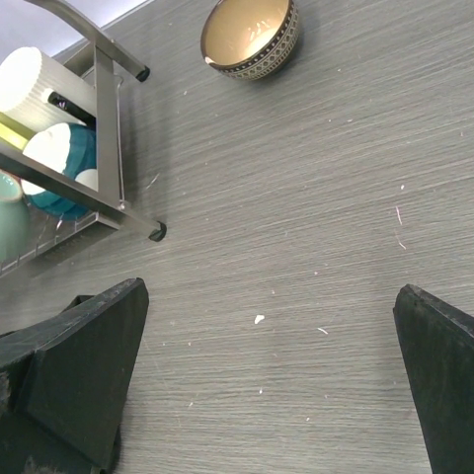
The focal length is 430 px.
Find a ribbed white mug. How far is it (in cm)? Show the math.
Pixel: (31, 76)
Opposite edges: (25, 124), (63, 66)
Apparent span = √((63 − 25)² + (124 − 66)²) = 69 px
Physical span ≈ 7.9 cm
Depth = focal length × physical span / apparent span = 430 × 7.9 / 69 = 49.2 cm
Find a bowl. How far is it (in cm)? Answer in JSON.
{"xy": [252, 27], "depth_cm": 42.7}
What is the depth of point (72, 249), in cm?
47.6
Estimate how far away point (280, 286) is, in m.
0.387
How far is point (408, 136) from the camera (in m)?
0.368
